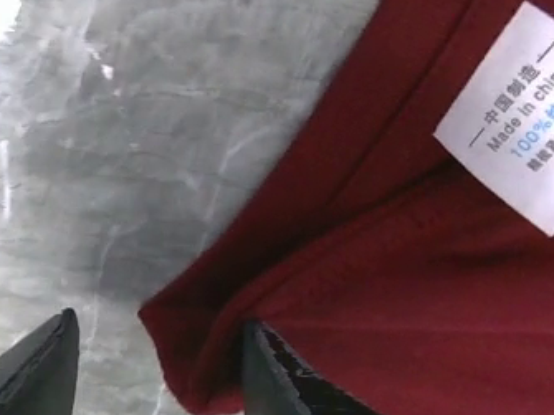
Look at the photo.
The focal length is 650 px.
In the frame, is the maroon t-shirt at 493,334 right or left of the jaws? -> Right.
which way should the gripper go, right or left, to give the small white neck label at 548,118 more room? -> Left.
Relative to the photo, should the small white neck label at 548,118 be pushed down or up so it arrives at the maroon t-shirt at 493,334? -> Down.
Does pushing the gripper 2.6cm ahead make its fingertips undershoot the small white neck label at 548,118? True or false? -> False.
